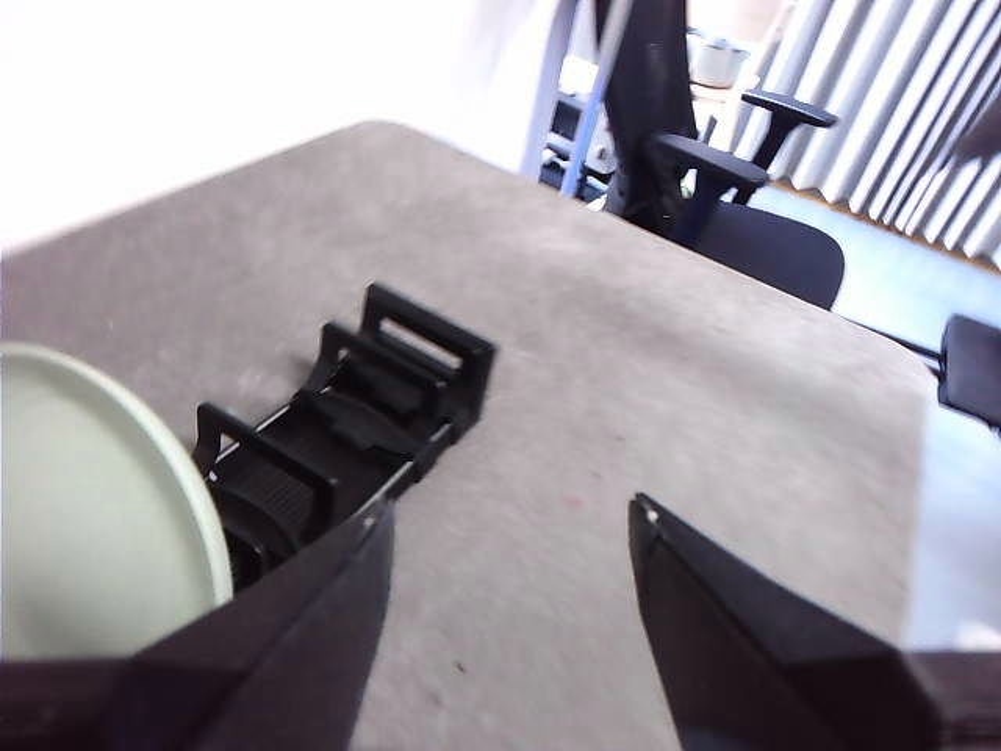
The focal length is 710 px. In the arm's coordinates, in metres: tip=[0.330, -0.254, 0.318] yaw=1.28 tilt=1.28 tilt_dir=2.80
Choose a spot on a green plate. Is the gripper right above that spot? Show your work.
Green plate: at (94, 501)
Spot straight below the gripper: below the picture
Offset right in the picture ~ -0.160 m
Offset up in the picture ~ 0.127 m
Picture right, in the arm's axes = (cos(yaw), sin(yaw)) = (cos(1.28), sin(1.28)) = (0.287, 0.958)
Picture up, in the arm's axes = (-sin(yaw), cos(yaw)) = (-0.958, 0.287)
Move = offset right * picture right + offset up * picture up = -0.160 * (0.287, 0.958) + 0.127 * (-0.958, 0.287) = (-0.168, -0.117) m
New position = tip + move = (0.330, -0.254) + (-0.168, -0.117) = (0.162, -0.371) m
Length of the move = sqrt((-0.168)**2 + (-0.117)**2) = 0.205 m
Lined up (within 0.02 m)? 0.205 >= 0.02, so no
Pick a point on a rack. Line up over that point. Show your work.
Rack: at (352, 424)
Spot straight below the gripper: below the picture
Offset right in the picture ~ -0.076 m
Offset up in the picture ~ 0.306 m
Picture right, in the arm's axes = (cos(yaw), sin(yaw)) = (cos(1.28), sin(1.28)) = (0.287, 0.958)
Picture up, in the arm's axes = (-sin(yaw), cos(yaw)) = (-0.958, 0.287)
Move = offset right * picture right + offset up * picture up = -0.076 * (0.287, 0.958) + 0.306 * (-0.958, 0.287) = (-0.315, 0.015) m
New position = tip + move = (0.330, -0.254) + (-0.315, 0.015) = (0.015, -0.239) m
Length of the move = sqrt((-0.315)**2 + 0.015**2) = 0.315 m
Lined up before moving (within 0.02 m)? 0.315 >= 0.02, so no
